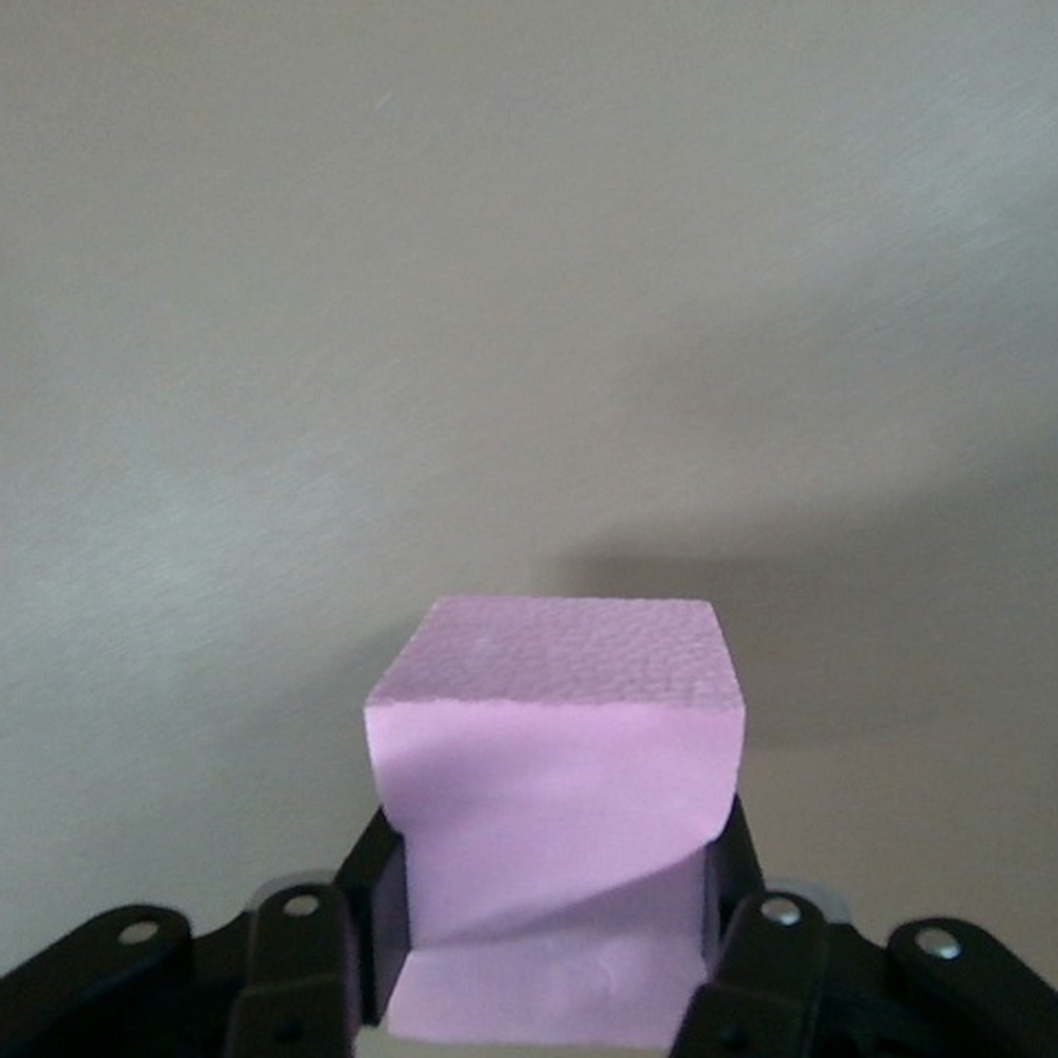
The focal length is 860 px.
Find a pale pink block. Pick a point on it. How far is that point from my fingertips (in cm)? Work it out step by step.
Where the fingertips would meet: at (562, 861), depth ≈ 16.4 cm
Pale pink block: at (557, 736), depth ≈ 13.1 cm
Forward = object depth - fingertip depth = 13.1 - 16.4 = -3.3 cm
Right of the fingertips ≈ 0.1 cm
Down from the fingertips ≈ -3.2 cm
Total distance = sqrt(forward^2 + right^2 + down^2) = sqrt((-3.3)^2 + 0.1^2 + (-3.2)^2) = 4.6 cm
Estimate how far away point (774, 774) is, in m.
0.25
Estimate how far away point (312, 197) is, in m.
0.23
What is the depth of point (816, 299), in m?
0.23
